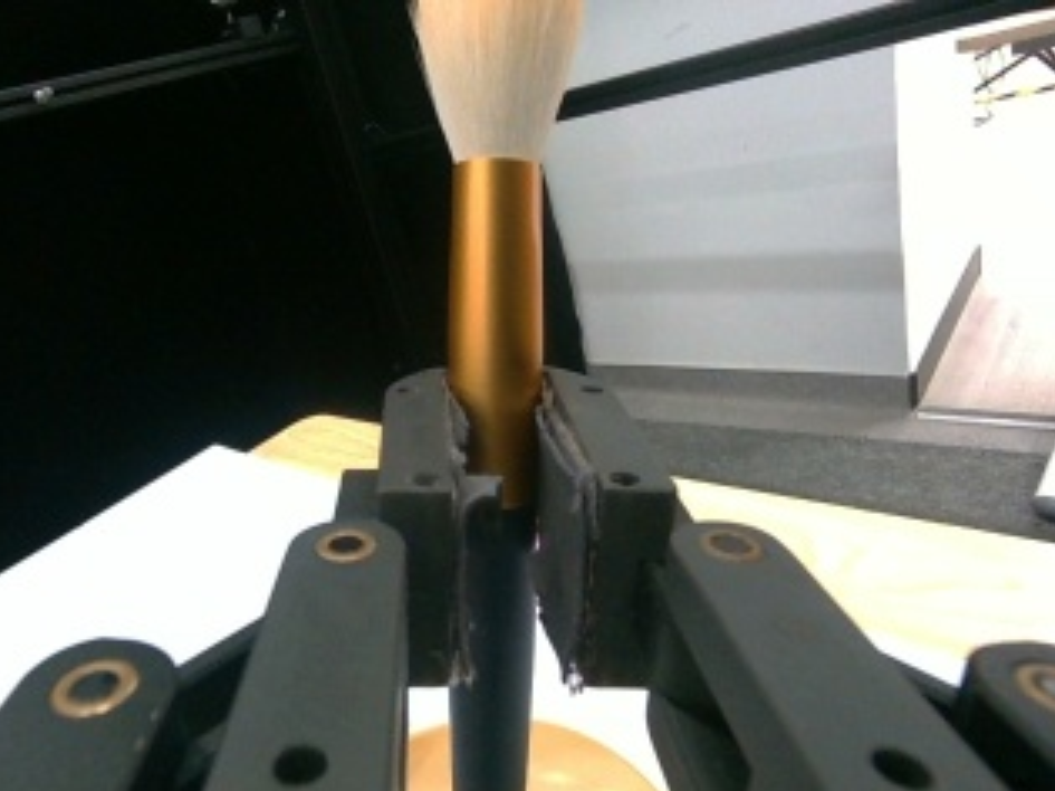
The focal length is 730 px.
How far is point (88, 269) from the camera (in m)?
1.138
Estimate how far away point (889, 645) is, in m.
0.274
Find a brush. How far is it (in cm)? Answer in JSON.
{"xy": [524, 62], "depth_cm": 8.8}
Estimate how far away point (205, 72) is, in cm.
119.6
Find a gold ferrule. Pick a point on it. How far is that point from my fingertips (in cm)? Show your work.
Where the fingertips would meet: pixel (485, 444), depth ~ 11.2 cm
Gold ferrule: pixel (494, 253), depth ~ 9.4 cm
Ahead = object depth - fingertip depth = 9.4 - 11.2 = -1.8 cm
Right of the fingertips ~ 0.0 cm
Down from the fingertips ~ -2.6 cm
Total distance = sqrt(ahead**2 + right**2 + down**2) = sqrt((-1.8)**2 + 0.0**2 + (-2.6)**2) = 3.2 cm
